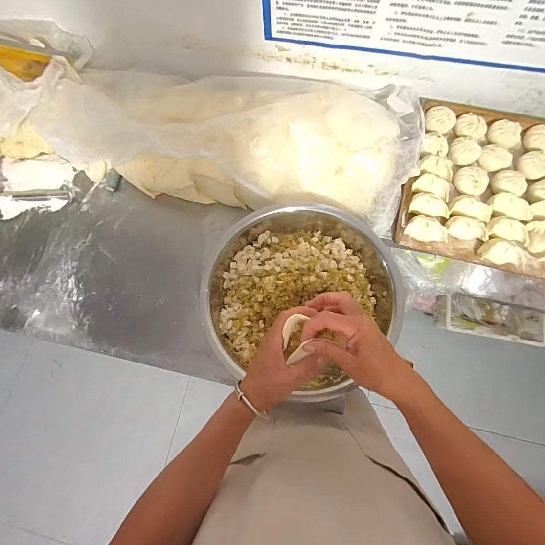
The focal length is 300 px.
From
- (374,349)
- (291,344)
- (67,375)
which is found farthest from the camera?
(67,375)

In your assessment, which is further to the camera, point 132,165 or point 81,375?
point 81,375

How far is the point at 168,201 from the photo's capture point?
787 millimetres

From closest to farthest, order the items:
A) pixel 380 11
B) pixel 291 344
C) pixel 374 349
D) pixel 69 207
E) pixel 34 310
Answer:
1. pixel 374 349
2. pixel 291 344
3. pixel 380 11
4. pixel 34 310
5. pixel 69 207

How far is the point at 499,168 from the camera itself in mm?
709

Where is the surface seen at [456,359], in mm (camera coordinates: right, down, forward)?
(867, 409, 1391)

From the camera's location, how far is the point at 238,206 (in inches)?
29.80

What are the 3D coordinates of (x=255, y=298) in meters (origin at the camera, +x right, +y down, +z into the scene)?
(-0.034, 0.053, 0.594)

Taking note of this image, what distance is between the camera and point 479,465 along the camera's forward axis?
0.309m

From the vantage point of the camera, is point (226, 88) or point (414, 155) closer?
point (414, 155)

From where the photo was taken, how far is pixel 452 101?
0.779m

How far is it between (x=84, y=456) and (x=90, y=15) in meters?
1.676

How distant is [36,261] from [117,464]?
3.371ft

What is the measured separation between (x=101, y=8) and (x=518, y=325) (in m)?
1.764

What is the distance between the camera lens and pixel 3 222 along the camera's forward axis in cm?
77.9

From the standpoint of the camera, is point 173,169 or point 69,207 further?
point 69,207

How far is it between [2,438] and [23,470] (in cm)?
18.0

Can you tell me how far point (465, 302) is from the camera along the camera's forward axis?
119.9cm

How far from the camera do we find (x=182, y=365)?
663 millimetres

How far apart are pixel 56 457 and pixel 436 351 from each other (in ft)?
6.004

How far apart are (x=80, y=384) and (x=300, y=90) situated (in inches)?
61.13

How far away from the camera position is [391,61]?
72.1cm

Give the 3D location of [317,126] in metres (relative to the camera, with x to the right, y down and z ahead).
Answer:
(0.103, -0.335, 0.681)
